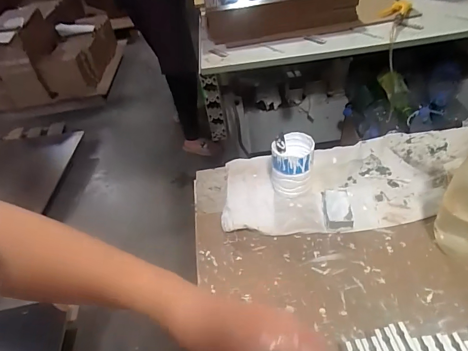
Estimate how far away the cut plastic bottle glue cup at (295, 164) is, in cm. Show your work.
Opposite edges: (292, 132), (292, 196)
Real size: about 10.2 cm
Apparent size = 196 - 132 = 64 px
Focal length: about 360 px
Depth = focal length * real size / apparent size = 360 * 10.2 / 64 = 57.4 cm
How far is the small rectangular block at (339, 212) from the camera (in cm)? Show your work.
Opposite edges: (337, 189), (337, 230)
Real size: about 6.1 cm
Apparent size = 230 - 189 = 41 px
Depth = focal length * real size / apparent size = 360 * 6.1 / 41 = 53.6 cm
